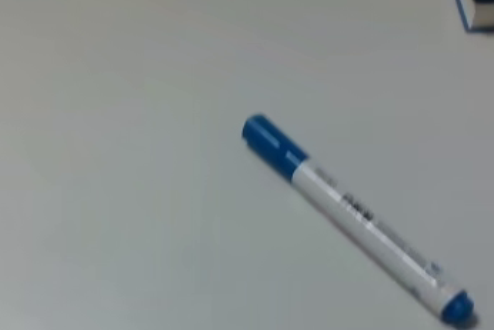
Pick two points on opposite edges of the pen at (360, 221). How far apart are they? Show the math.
Real size ≈ 13.9 cm
Edge pixels: (248, 119), (469, 320)
Size in the image = √((469 − 248)² + (320 − 119)²) = 299 px
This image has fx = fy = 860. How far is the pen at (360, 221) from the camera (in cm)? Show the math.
Distance = focal length × real size / size in the image = 860 × 13.9 / 299 = 40.0 cm
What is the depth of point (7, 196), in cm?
40.4
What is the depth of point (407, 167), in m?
0.415
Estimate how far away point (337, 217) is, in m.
0.391
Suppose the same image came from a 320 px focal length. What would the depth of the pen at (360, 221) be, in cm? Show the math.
Distance = focal length × real size / size in the image = 320 × 13.9 / 299 = 14.9 cm
